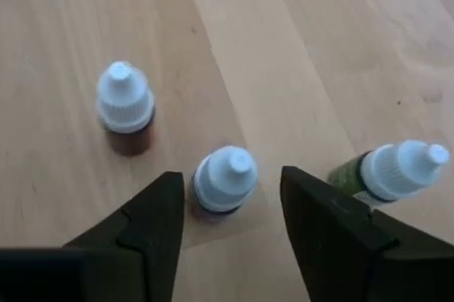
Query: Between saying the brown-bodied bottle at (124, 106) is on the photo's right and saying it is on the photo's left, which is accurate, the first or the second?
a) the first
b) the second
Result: b)
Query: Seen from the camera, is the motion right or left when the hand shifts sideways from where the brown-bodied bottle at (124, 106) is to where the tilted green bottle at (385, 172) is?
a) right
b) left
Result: a)
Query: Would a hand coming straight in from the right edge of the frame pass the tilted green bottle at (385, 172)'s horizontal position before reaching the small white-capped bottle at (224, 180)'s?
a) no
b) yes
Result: b)
